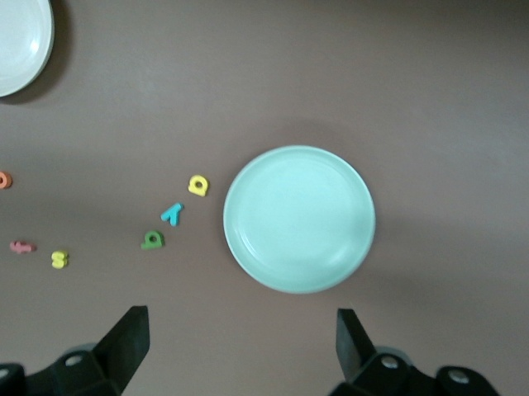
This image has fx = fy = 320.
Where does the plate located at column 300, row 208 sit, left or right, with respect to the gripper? Right!
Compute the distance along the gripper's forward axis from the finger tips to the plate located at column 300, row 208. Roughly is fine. Approx. 11 in.
